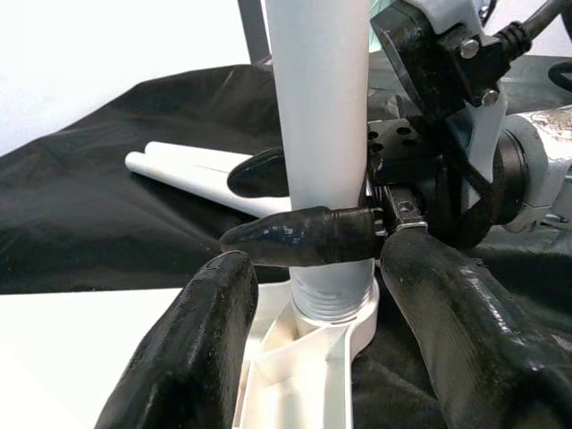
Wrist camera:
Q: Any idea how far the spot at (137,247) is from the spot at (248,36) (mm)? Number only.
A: 589
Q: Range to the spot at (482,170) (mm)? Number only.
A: 147
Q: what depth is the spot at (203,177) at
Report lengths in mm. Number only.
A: 348
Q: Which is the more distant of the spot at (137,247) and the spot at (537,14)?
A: spot at (137,247)
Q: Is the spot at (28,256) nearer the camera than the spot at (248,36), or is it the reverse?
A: spot at (28,256)
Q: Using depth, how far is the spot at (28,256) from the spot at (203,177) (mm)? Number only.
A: 162
